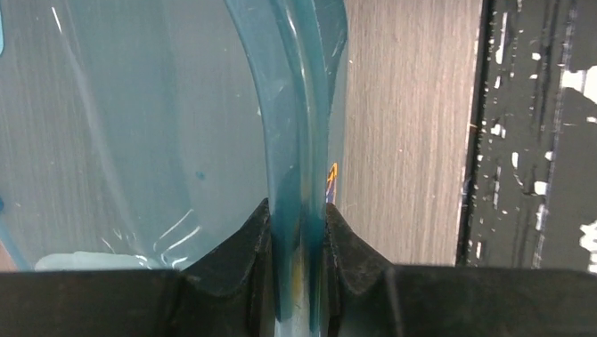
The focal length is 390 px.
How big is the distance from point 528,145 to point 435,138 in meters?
0.078

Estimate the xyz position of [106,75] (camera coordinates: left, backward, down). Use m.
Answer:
(0.198, -0.395, -0.097)

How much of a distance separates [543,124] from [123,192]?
1.367 ft

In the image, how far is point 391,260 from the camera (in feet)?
1.241

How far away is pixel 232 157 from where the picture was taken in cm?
38.7

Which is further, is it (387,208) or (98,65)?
(98,65)

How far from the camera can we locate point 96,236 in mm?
441

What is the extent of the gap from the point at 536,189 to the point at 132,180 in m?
0.398

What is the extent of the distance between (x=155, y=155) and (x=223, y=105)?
9.4cm

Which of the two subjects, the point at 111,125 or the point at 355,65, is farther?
the point at 111,125

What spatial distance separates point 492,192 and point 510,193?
15mm

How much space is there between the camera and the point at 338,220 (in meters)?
0.116

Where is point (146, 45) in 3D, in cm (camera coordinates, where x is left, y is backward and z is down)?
(15.1, -37.9, -12.2)

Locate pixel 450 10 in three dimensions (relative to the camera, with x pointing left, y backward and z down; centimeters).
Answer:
(-12.9, -31.9, -13.4)

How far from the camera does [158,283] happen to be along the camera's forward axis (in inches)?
1.34

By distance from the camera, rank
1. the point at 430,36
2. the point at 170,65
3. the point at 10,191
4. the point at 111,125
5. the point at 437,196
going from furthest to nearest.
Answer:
the point at 10,191
the point at 111,125
the point at 170,65
the point at 437,196
the point at 430,36

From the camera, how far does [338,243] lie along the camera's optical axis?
97 millimetres

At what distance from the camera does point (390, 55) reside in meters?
0.337

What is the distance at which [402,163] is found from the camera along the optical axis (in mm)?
356

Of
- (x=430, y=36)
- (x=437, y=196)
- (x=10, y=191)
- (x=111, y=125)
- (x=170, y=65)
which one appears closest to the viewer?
(x=430, y=36)

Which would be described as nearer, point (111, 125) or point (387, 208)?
point (387, 208)

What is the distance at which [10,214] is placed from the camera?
45.8cm

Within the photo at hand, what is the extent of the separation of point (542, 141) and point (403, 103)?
0.122m
